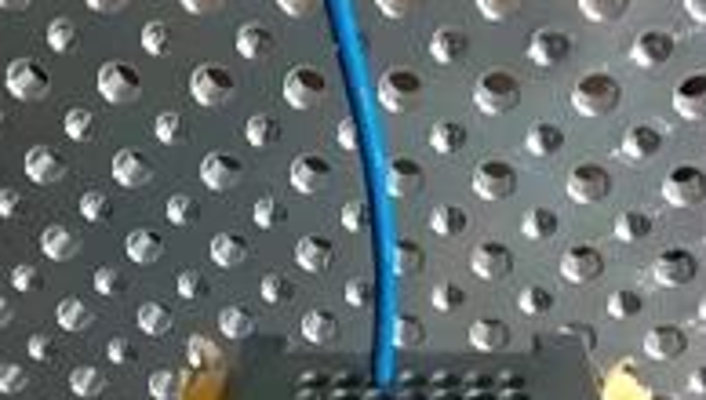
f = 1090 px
point-to-point distance pixel column 504, row 303–pixel column 249, row 187 (millimetres):
64
camera depth of pixel column 340, row 132 (millimetres):
236
estimated depth of pixel column 420, row 1 (millimetres):
221
pixel column 500, row 70 depth value (millimetres):
225
